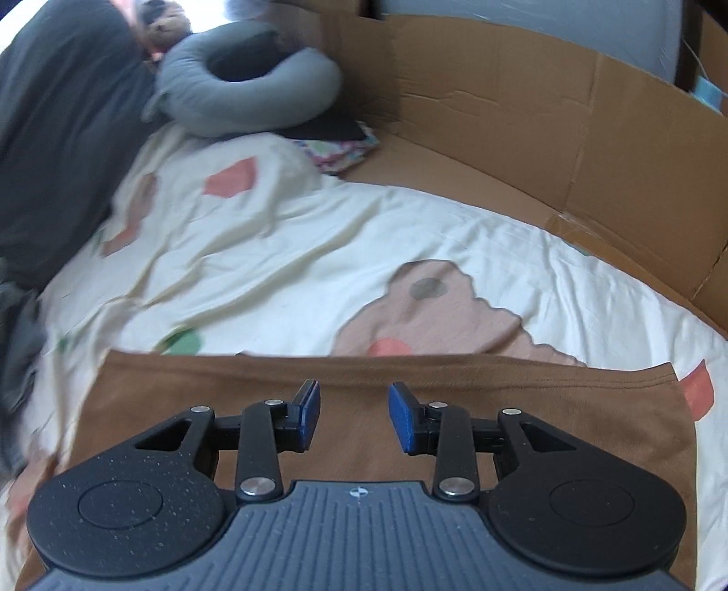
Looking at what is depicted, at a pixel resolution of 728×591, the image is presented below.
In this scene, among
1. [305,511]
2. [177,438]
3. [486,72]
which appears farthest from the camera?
[486,72]

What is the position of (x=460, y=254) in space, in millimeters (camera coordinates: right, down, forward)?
(94, -52, 312)

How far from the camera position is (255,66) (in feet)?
1.33

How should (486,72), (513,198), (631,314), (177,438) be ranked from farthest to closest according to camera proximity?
(513,198)
(486,72)
(631,314)
(177,438)

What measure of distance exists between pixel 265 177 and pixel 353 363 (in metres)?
0.25

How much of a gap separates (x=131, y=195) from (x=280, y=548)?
1.762 feet

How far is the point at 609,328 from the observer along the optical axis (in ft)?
0.81

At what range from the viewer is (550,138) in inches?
12.51

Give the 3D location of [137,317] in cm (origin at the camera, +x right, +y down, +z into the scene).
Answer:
(-24.7, 1.0, 31.3)

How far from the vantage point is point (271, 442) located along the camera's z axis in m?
0.07

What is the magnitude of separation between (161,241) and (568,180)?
0.50 m

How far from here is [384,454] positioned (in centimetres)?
20.9

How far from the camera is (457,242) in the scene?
32.1 centimetres

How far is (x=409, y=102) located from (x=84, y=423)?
59.0cm

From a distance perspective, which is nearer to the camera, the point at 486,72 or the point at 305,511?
the point at 305,511

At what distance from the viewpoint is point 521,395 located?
0.21 metres

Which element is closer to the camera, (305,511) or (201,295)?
(305,511)

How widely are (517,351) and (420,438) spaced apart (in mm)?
195

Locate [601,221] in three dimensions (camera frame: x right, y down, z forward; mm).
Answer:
(287, -104, 323)

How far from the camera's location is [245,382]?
245mm

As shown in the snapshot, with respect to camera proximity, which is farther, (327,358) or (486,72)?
(486,72)

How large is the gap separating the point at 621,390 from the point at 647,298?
0.448ft

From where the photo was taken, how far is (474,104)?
14.52 inches
